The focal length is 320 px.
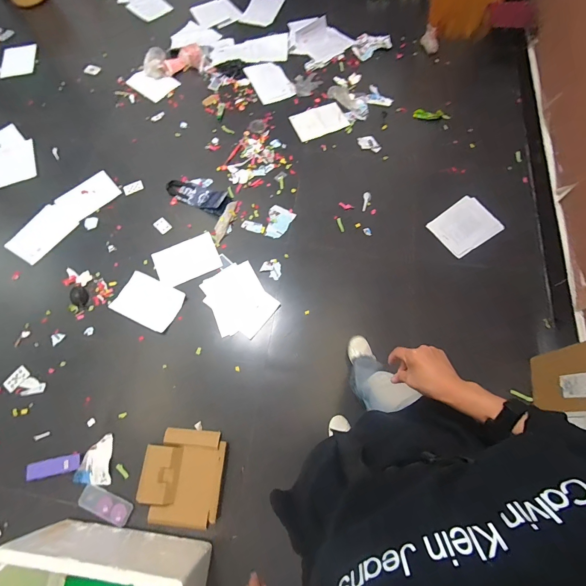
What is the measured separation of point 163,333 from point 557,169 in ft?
5.764

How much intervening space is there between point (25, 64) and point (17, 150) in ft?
2.085

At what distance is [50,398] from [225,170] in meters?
1.247

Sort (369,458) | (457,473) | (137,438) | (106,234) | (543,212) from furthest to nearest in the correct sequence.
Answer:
1. (106,234)
2. (543,212)
3. (137,438)
4. (369,458)
5. (457,473)

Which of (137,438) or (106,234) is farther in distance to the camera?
(106,234)

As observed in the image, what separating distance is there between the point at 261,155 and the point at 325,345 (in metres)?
1.009

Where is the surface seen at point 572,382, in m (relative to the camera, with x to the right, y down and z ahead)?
(0.879, 0.280, 1.019)

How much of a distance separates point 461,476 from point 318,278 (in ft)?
3.749

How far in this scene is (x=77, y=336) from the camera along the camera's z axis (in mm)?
1356

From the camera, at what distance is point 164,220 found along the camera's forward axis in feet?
5.032

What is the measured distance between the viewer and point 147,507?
111.1 cm

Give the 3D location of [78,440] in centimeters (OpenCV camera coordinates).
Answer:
(-80.2, 55.0, 121.1)

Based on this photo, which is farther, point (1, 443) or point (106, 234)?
point (106, 234)

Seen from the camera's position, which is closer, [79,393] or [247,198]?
[79,393]

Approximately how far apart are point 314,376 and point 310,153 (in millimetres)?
1089

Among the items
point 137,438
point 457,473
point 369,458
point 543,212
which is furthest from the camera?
point 543,212

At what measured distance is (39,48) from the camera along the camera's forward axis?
77.14 inches

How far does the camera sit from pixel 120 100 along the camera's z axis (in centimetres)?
179.0

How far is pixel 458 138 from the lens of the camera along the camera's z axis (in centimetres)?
158.1

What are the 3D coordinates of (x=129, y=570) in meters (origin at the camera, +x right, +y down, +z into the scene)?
(-0.416, 0.706, 0.822)

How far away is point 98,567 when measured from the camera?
31.94 inches

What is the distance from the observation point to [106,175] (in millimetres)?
1626

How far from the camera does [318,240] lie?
148.2 cm
